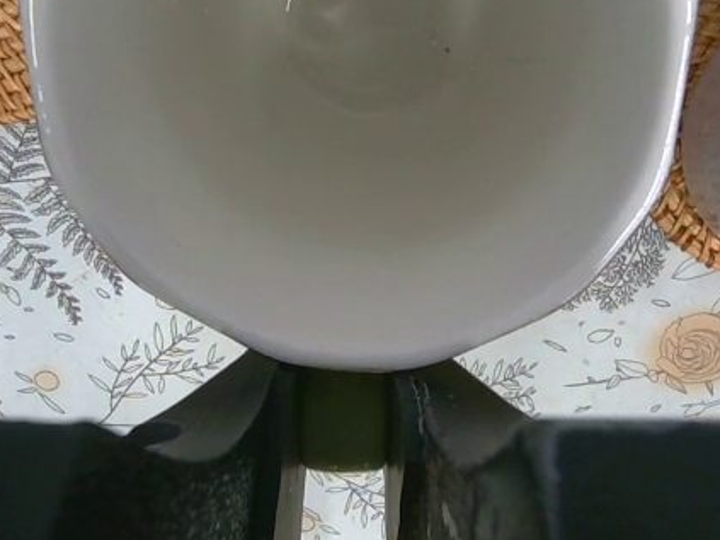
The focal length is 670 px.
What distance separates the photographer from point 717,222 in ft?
0.62

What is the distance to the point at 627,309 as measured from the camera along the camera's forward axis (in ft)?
0.73

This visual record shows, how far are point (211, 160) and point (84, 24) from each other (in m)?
0.03

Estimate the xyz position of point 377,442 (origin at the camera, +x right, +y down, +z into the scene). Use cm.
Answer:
(0.3, 2.9, 11.5)

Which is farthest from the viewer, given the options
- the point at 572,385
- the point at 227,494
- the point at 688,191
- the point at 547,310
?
the point at 572,385

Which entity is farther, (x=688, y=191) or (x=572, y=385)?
(x=572, y=385)

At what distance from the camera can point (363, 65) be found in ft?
0.39

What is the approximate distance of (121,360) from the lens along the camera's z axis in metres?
0.23

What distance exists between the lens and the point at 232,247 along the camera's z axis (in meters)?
0.09

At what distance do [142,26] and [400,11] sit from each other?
4.7 cm

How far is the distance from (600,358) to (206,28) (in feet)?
0.58

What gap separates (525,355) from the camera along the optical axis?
0.23 m

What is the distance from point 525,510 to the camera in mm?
36

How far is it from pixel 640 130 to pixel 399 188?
0.04 m

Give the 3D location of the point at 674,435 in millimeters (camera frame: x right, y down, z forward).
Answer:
(16, 8, 35)

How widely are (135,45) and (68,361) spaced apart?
17.2cm

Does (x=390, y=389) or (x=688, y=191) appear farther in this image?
(x=688, y=191)

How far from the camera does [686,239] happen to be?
0.21 meters

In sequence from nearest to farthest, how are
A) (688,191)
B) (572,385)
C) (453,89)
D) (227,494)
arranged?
(227,494) → (453,89) → (688,191) → (572,385)

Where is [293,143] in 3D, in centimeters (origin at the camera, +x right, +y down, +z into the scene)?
(-1.1, -2.1, 11.2)

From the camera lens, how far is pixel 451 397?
0.09m

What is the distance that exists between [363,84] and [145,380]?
0.509ft

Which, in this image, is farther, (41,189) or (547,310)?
(41,189)
